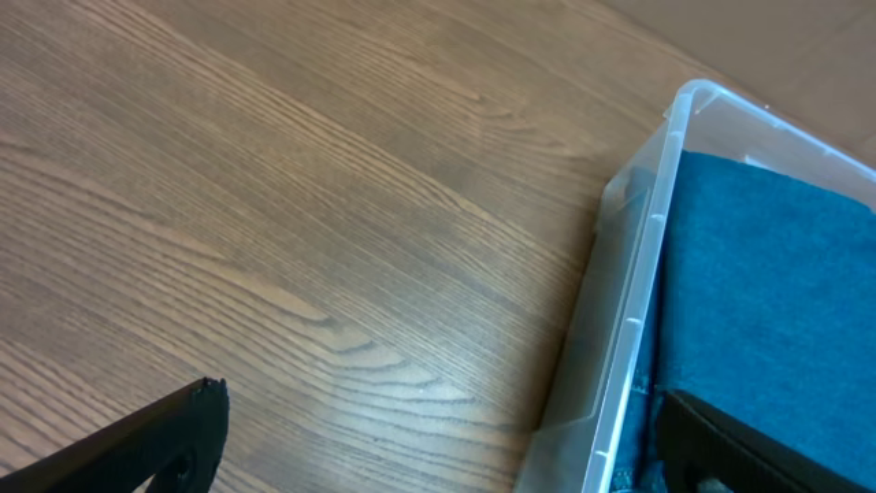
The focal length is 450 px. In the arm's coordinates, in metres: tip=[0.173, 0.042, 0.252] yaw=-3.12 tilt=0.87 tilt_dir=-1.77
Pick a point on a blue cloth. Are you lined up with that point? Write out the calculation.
Blue cloth: pixel (761, 323)
Spot straight below the gripper: (347, 419)
Gap right in the picture ≈ 0.264 m
Gap up in the picture ≈ 0.061 m
Picture right, in the arm's axes = (cos(yaw), sin(yaw)) = (cos(-3.12), sin(-3.12)) = (-1.000, -0.022)
Picture up, in the arm's axes = (-sin(yaw), cos(yaw)) = (0.022, -1.000)
Move = gap right · picture right + gap up · picture up = 0.264 · (-1.000, -0.022) + 0.061 · (0.022, -1.000) = (-0.263, -0.067) m
New position = tip + move = (0.173, 0.042) + (-0.263, -0.067) = (-0.090, -0.025) m
Distance to move = √((-0.263)² + (-0.067)²) = 0.271 m
Lined up (within 0.02 m)? 0.271 ≥ 0.02, so no
